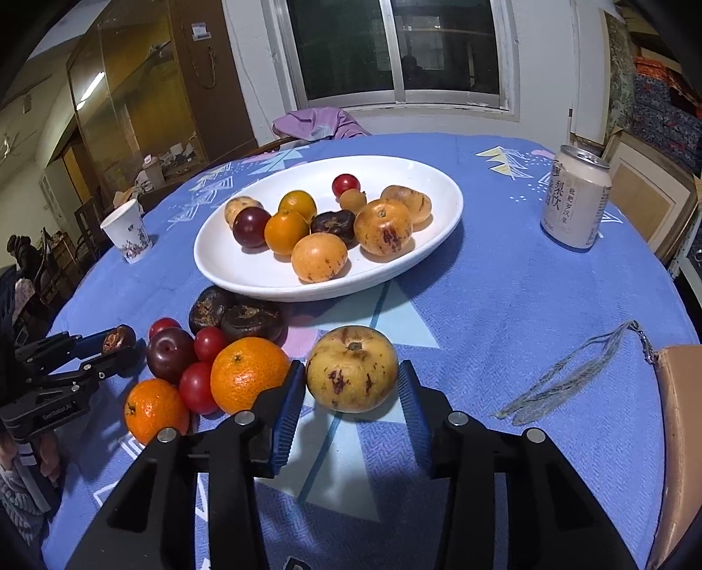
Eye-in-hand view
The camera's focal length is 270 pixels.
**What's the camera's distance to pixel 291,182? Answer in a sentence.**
The z-distance from the camera to pixel 291,182 is 32.2 cm.

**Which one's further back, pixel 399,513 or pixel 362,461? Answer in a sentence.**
Measured from the camera, the farther of pixel 399,513 and pixel 362,461 is pixel 362,461.

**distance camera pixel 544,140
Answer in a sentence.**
Looking through the camera, pixel 544,140 is about 89.7 cm away.

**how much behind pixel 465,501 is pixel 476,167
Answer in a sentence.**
In this image, pixel 476,167 is behind pixel 465,501 by roughly 28.7 cm.

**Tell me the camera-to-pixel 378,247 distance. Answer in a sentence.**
The camera is separated from pixel 378,247 by 18.9 cm.

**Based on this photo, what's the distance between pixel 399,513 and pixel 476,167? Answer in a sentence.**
The segment joining pixel 399,513 and pixel 476,167 has a length of 40.9 cm.

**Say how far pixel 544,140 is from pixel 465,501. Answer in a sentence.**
The distance from pixel 544,140 to pixel 465,501 is 148.8 cm.

